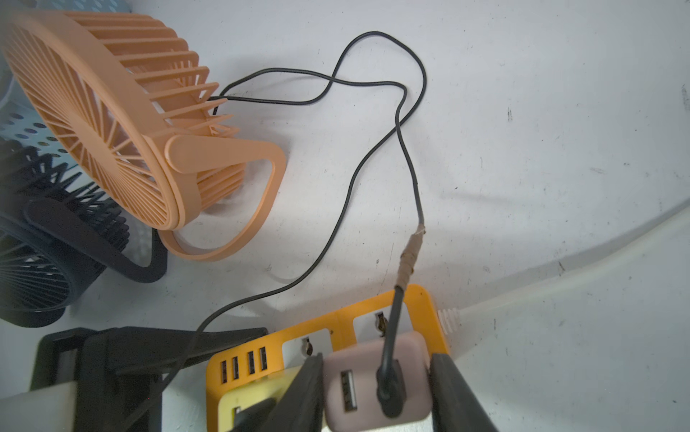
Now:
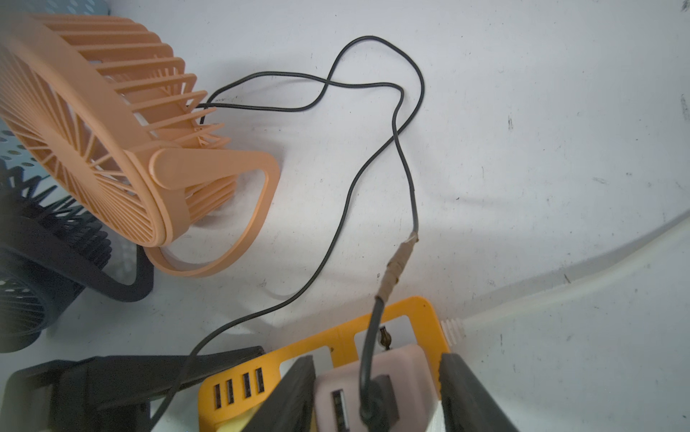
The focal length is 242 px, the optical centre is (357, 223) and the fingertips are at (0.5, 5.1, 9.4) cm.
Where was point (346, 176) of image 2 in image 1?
[349, 166]
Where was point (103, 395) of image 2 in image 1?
[120, 361]
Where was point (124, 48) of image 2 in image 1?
[144, 42]
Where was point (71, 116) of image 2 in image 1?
[96, 104]
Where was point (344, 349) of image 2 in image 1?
[343, 332]
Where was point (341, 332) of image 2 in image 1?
[341, 316]
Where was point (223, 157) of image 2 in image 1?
[233, 145]
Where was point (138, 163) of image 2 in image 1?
[155, 147]
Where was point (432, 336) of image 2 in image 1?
[428, 324]
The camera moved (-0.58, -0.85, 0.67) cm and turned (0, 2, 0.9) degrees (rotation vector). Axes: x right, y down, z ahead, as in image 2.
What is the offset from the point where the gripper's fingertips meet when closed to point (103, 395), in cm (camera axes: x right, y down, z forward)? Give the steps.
Match in image 1: (120, 361)
Lens distortion: small, but non-square pixels can throw off triangulation
Depth by eye ≈ 12.2 cm
Right of the camera ≈ -12.9 cm
Down from the camera ≈ 8.1 cm
From the fingertips = (right, down, depth) − fingertips = (-12.9, 8.1, 12.2) − (0.5, 5.1, 9.4) = (-13.4, 3.0, 2.8) cm
Is that point where the fingertips would close? no
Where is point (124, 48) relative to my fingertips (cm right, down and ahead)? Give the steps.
Match in image 1: (144, 42)
Lens distortion: small
With the camera's turn undone = (144, 42) rotated by (0, -2, -0.9) degrees = (126, 40)
Disparity in y = 40 − 48 = -8 px, too small to triangulate
Depth by eye ≈ 13.4 cm
Right of the camera ≈ -13.0 cm
Down from the camera ≈ -9.1 cm
From the fingertips = (right, down, depth) − fingertips = (-13.0, -9.1, 13.4) − (0.5, 5.1, 9.4) = (-13.5, -14.2, 4.0) cm
Is that point where the fingertips would close? no
